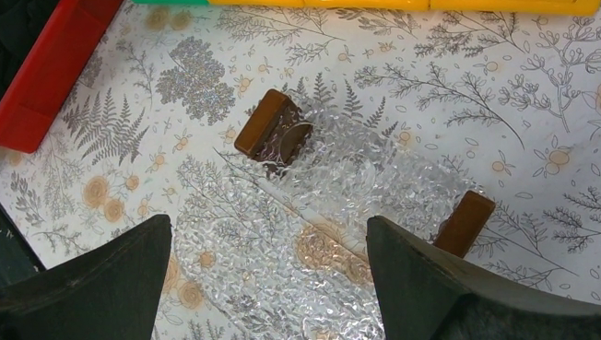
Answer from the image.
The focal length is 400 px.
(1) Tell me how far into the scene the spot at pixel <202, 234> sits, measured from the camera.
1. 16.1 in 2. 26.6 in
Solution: 1.
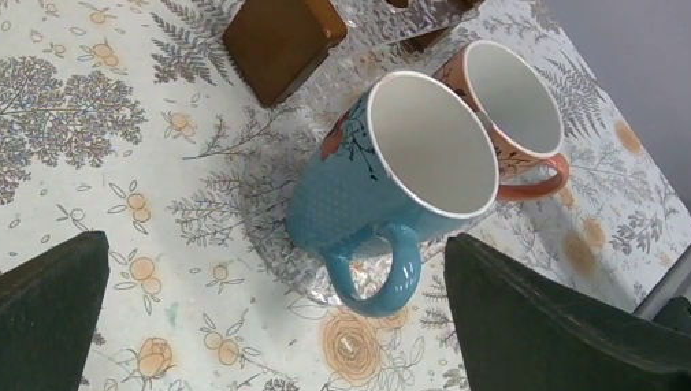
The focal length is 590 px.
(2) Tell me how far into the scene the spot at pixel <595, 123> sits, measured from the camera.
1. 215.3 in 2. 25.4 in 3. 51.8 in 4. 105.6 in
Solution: 2.
